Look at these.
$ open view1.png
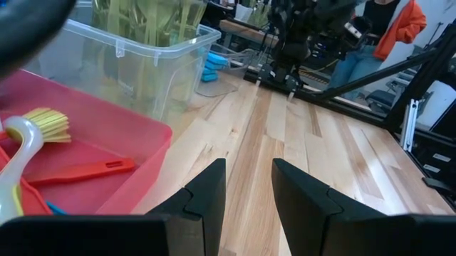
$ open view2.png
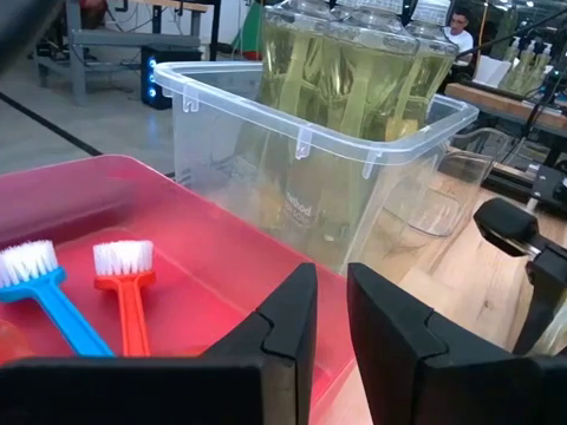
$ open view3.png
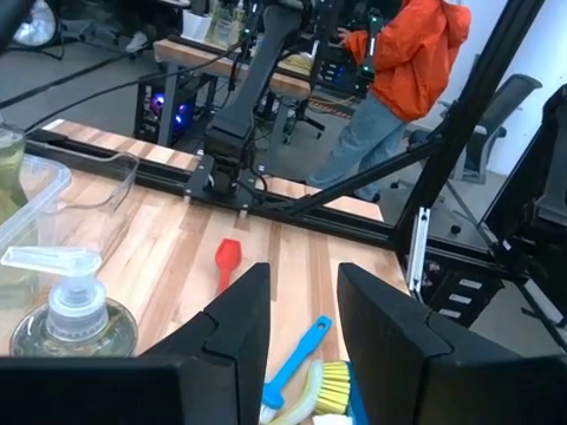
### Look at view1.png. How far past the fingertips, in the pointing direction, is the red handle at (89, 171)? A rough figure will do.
5 inches

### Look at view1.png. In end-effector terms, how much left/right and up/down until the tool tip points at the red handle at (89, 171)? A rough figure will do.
left: 7 inches, then down: 3 inches

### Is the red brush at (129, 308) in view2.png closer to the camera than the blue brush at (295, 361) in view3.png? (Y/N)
Y

